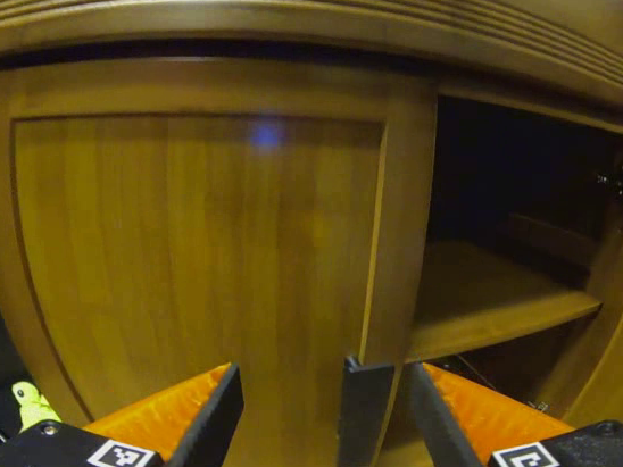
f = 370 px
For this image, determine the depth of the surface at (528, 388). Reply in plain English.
The z-distance from the camera to the surface at (528, 388) is 38.9 centimetres.
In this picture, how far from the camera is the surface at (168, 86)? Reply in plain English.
The camera's distance to the surface at (168, 86) comes out to 15.1 centimetres.
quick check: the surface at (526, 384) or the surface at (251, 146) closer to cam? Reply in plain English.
Comparing the surface at (526, 384) and the surface at (251, 146), the smaller distance from the camera belongs to the surface at (251, 146).
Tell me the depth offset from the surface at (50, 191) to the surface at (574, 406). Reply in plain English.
From the viewpoint, the surface at (574, 406) is farther than the surface at (50, 191) by approximately 14.4 centimetres.
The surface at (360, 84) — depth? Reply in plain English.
The camera is separated from the surface at (360, 84) by 17.3 centimetres.
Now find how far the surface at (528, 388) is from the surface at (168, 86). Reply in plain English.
The surface at (528, 388) lies at a distance from the surface at (168, 86) of about 53.7 centimetres.
